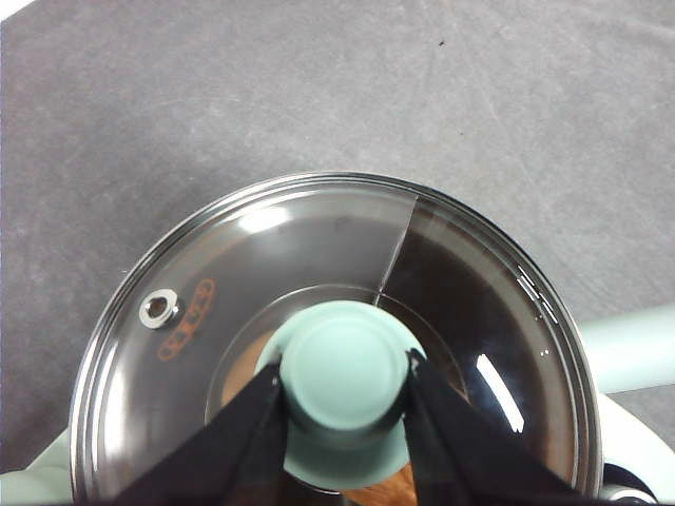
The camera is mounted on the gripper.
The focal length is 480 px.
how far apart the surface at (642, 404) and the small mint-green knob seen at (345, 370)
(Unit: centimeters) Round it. 26
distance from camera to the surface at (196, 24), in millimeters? 395
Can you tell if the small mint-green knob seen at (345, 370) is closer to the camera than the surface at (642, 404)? Yes.
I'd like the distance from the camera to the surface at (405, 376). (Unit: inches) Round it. 4
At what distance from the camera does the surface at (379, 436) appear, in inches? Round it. 4
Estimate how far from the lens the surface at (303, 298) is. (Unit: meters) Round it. 0.17
